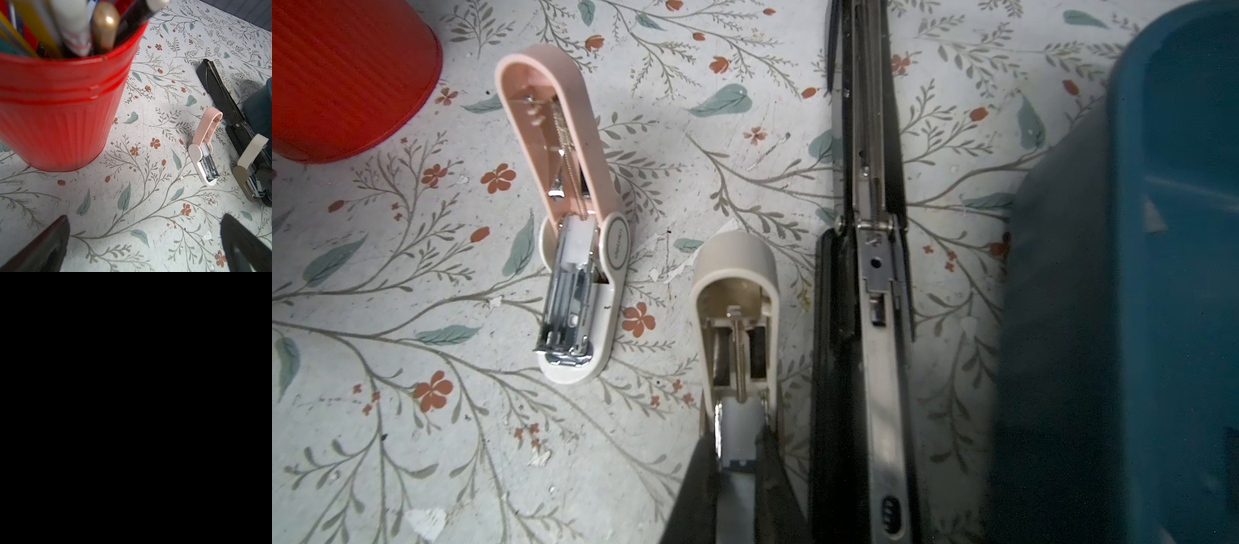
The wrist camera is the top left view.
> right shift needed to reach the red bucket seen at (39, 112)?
no
